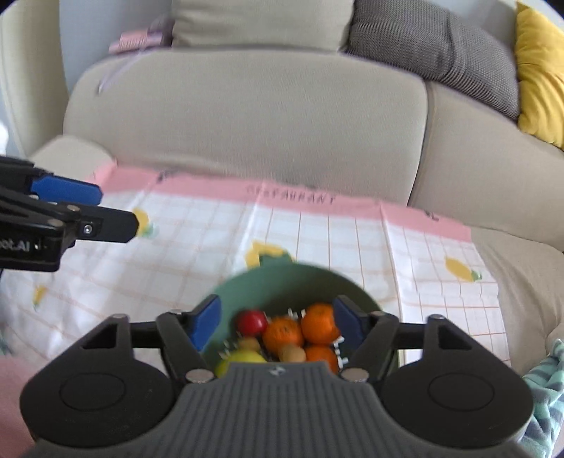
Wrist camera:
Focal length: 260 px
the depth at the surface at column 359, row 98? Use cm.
46.6 centimetres or so.
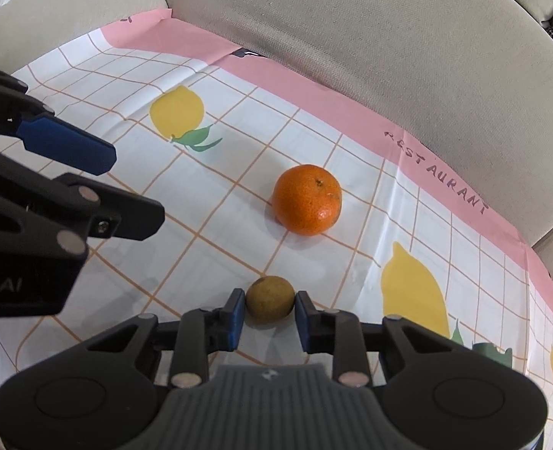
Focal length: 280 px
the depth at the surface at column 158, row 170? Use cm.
19.0 centimetres or so.
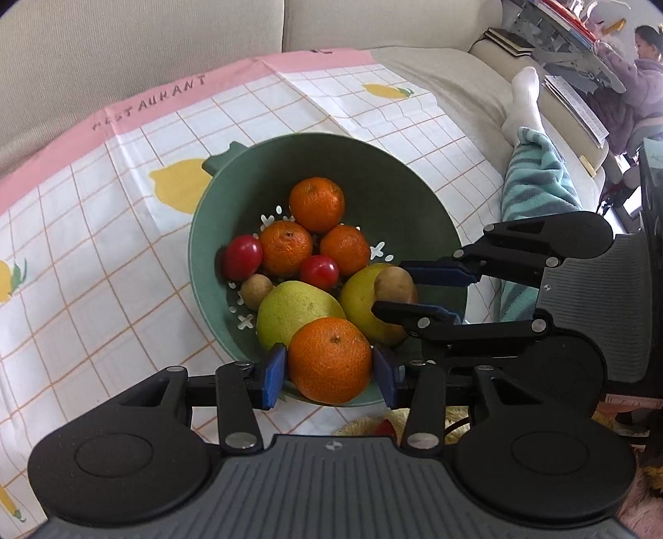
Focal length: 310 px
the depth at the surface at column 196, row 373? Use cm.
20.7 centimetres or so.
